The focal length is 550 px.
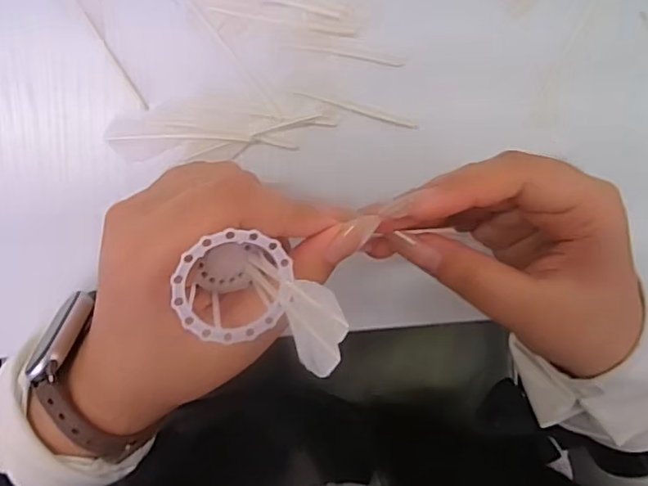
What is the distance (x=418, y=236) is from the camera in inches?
8.61

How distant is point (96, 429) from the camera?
0.228 metres

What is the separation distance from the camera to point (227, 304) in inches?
8.20

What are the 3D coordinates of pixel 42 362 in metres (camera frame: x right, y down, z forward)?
(-0.116, 0.049, 0.227)

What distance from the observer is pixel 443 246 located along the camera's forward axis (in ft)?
0.709

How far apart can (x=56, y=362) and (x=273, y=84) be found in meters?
0.157

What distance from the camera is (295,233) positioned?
19.5 cm

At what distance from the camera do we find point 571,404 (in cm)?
25.9

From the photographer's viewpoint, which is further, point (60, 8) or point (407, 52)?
point (60, 8)

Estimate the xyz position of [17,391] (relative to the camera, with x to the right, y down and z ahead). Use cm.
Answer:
(-13.0, 6.3, 23.5)

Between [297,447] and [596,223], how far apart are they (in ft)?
0.815

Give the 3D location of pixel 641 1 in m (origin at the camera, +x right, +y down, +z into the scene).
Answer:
(0.163, -0.124, 0.284)

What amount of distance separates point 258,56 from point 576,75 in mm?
160

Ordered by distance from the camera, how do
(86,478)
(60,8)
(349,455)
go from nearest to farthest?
1. (86,478)
2. (349,455)
3. (60,8)

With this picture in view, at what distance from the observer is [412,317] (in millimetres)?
278

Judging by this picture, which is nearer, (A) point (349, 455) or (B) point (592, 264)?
(B) point (592, 264)

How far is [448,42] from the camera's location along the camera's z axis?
276mm

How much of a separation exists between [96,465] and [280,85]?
0.189 m

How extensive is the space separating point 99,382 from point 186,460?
6.10 inches

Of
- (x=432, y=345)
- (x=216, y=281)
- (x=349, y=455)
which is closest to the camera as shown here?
(x=216, y=281)

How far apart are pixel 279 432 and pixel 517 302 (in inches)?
9.06

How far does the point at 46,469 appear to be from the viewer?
23.1 cm

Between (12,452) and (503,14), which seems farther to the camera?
(503,14)
